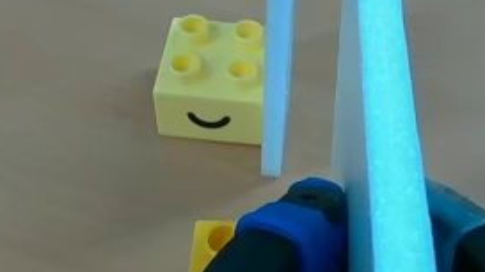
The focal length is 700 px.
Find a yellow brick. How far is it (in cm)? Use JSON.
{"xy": [208, 77], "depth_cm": 18.0}
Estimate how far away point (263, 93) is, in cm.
16.3
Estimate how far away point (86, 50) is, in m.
0.219
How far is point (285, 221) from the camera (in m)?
0.108
